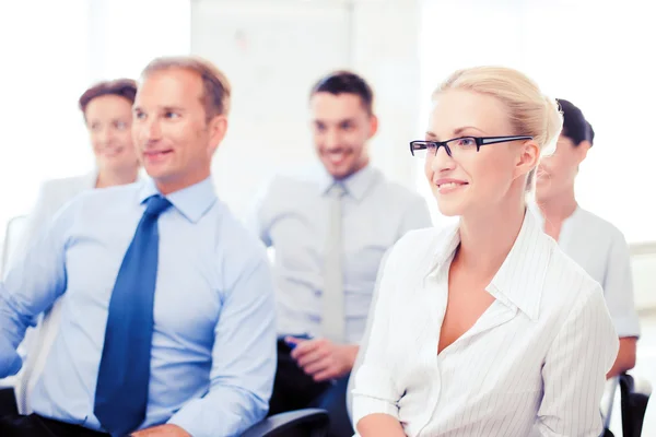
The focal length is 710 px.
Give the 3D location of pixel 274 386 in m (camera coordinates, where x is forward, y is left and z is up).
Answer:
(2.32, 0.17, -0.55)

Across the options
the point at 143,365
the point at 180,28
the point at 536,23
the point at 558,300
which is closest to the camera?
the point at 558,300

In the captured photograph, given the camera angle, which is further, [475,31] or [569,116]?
[475,31]

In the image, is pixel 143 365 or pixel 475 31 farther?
pixel 475 31

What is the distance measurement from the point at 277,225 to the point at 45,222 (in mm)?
806

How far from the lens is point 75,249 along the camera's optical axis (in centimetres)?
184

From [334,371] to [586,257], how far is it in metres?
0.91

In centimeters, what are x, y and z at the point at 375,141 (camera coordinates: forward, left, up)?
(323, -22, 35)

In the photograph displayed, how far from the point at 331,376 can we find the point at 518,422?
1024 mm

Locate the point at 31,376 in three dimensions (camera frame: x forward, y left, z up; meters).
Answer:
(1.88, 0.78, -0.42)

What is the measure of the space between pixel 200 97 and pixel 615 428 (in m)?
1.36

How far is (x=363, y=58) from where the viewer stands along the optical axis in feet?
10.5

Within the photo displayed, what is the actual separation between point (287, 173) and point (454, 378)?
1.49m

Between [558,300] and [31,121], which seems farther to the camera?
[31,121]

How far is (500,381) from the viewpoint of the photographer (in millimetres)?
1355

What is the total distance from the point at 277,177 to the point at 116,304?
1072mm

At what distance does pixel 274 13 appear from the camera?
3.08 meters

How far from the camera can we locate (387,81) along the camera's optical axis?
3.17m

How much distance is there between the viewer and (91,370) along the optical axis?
180cm

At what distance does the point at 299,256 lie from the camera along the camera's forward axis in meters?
2.61

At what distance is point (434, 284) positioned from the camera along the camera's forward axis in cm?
150

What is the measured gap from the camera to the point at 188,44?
2959 millimetres

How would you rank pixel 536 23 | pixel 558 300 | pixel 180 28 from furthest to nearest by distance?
pixel 180 28, pixel 536 23, pixel 558 300
